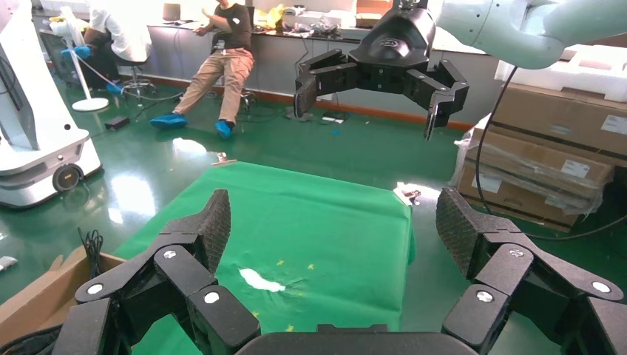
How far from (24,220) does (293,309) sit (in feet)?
6.593

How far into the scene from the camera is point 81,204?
6.366 ft

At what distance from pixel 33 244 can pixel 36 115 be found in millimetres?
728

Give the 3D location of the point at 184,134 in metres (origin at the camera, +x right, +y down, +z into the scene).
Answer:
(-1.127, -0.403, 2.783)

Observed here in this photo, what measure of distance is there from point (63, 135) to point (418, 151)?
100.50 inches

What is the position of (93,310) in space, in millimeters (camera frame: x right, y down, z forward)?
(-59, 34, 84)

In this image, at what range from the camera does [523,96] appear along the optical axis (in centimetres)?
162.4

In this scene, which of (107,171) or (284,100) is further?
(284,100)

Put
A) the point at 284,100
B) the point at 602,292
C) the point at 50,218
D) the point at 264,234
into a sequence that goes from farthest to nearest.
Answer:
the point at 284,100
the point at 50,218
the point at 264,234
the point at 602,292

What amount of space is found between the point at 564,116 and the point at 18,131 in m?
2.943

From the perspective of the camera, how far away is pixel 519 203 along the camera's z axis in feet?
6.090

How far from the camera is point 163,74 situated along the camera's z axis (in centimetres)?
385.1

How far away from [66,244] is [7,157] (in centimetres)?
63.1

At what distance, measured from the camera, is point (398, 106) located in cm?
324.4

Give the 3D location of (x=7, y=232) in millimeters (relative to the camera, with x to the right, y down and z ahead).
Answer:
(-1649, 275, 1717)

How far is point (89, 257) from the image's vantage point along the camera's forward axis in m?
0.598

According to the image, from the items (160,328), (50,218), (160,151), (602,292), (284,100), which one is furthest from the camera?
(284,100)

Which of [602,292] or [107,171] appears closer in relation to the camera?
[602,292]

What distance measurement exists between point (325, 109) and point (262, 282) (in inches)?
116.18

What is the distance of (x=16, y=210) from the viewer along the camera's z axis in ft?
6.121

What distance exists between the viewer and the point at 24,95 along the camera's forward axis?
1.727 meters

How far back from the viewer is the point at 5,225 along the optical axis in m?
1.757

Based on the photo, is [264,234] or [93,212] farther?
[93,212]
